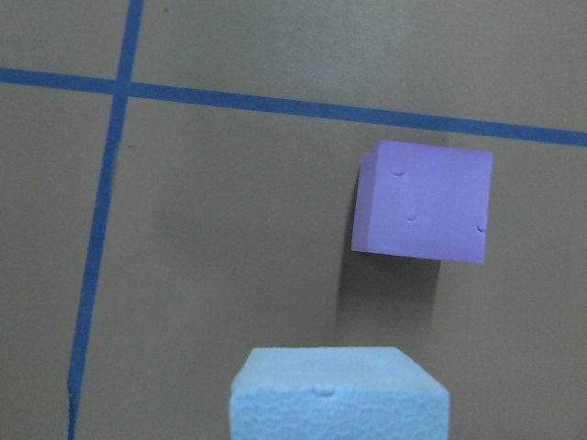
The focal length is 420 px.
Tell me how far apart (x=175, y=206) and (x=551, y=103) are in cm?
26.2

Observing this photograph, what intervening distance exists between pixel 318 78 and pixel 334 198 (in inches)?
3.23

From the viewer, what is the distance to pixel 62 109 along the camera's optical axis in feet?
0.924

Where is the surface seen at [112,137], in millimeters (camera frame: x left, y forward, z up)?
(120, 281, 54)

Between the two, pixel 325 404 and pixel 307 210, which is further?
pixel 307 210

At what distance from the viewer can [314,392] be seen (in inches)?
4.65

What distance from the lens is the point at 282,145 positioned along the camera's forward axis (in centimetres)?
28.1

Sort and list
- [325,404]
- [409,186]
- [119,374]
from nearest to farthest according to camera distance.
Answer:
[325,404], [409,186], [119,374]

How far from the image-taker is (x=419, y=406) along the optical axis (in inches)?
4.64

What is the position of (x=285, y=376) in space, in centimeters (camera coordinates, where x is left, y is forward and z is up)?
(0.2, 12.7, -4.7)

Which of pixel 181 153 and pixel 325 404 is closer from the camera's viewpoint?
pixel 325 404

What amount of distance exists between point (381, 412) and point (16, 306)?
257mm

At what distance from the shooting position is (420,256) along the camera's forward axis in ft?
0.707

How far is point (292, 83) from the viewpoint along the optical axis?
284mm

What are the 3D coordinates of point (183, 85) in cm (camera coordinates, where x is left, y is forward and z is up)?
(7.4, 28.4, 8.9)

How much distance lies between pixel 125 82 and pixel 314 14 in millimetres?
136

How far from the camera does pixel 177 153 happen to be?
280 mm

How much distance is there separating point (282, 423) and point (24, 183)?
0.251 metres

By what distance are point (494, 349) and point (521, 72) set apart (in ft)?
0.612

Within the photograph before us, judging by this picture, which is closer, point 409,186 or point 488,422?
point 409,186

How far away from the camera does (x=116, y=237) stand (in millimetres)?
276

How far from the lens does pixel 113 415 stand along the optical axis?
0.880ft

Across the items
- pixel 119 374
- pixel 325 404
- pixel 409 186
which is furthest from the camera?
pixel 119 374
